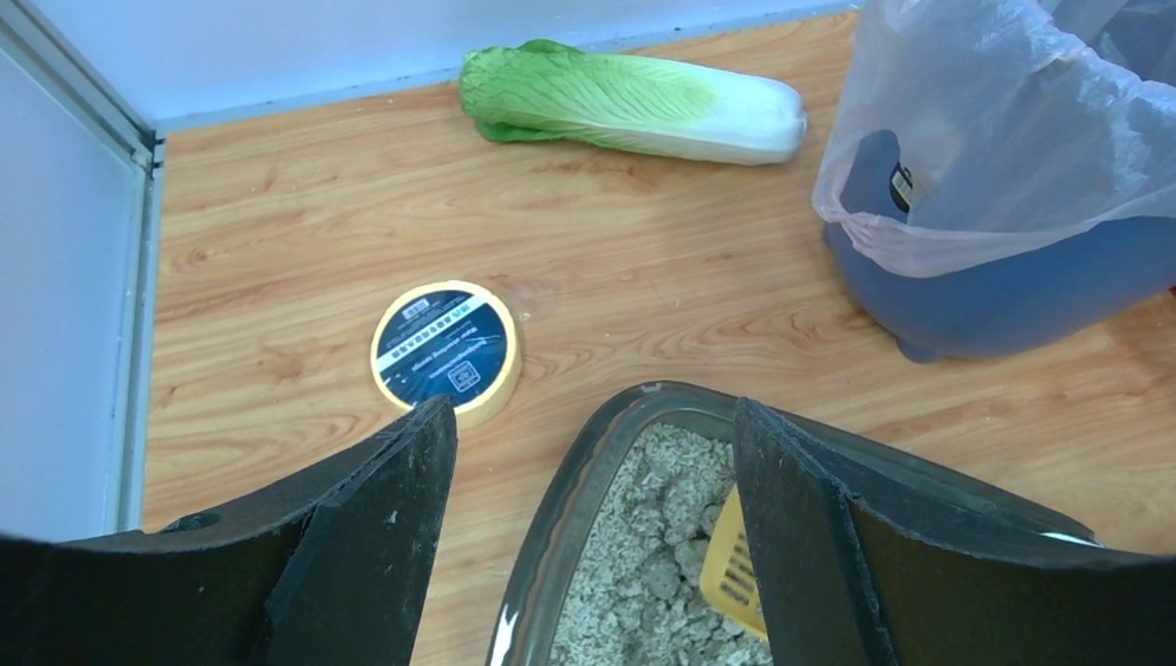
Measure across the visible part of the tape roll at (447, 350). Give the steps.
Physical span ≈ 11.0 cm
Edges: (375, 333), (521, 368)
Span in the image = √((521 − 375)² + (368 − 333)²) = 150 px
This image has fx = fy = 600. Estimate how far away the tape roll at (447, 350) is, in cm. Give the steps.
Distance = focal length × physical span / span in the image = 600 × 11.0 / 150 = 44.0 cm
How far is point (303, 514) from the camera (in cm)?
7.5
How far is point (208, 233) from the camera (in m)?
0.52
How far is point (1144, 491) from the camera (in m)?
0.43
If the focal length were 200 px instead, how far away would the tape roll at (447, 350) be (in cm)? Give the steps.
Distance = focal length × physical span / span in the image = 200 × 11.0 / 150 = 14.7 cm
